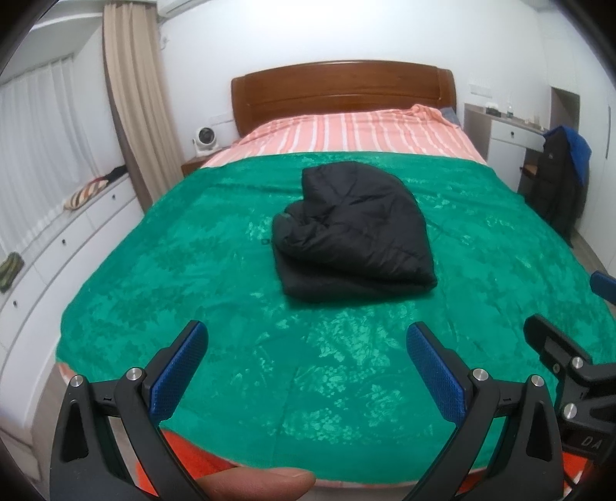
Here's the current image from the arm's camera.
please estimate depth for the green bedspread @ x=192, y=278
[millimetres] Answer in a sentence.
The range from the camera to the green bedspread @ x=192, y=278 is 521 millimeters.
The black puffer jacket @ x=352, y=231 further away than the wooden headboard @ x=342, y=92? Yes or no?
No
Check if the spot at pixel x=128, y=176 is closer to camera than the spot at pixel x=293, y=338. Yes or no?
No
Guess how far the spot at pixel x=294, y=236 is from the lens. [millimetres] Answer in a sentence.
The camera is separated from the spot at pixel x=294, y=236 by 411 millimeters.
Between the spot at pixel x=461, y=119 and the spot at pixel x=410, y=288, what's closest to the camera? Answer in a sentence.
Depth-wise, of the spot at pixel x=461, y=119 and the spot at pixel x=410, y=288, the nearer is the spot at pixel x=410, y=288.
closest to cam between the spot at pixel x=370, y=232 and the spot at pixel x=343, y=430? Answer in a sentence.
Weighing the spot at pixel x=370, y=232 against the spot at pixel x=343, y=430 for camera distance, the nearer is the spot at pixel x=343, y=430.
